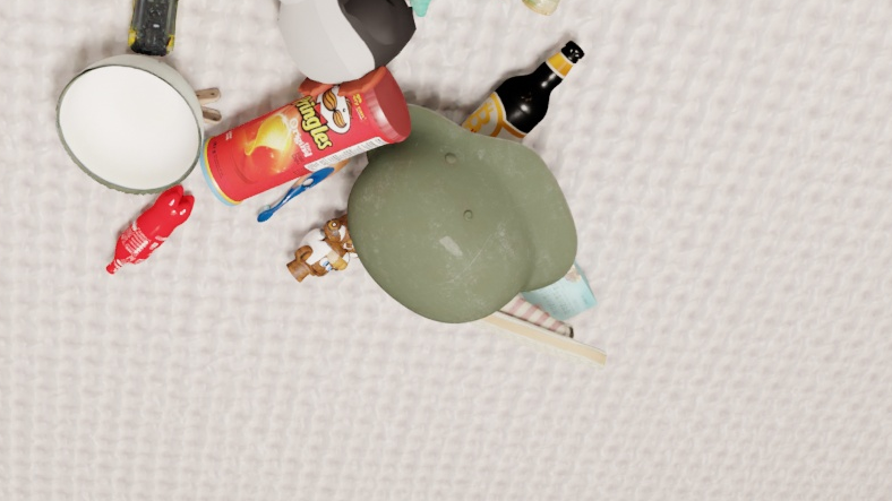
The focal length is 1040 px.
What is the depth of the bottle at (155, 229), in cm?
119.7
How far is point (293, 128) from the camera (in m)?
1.05
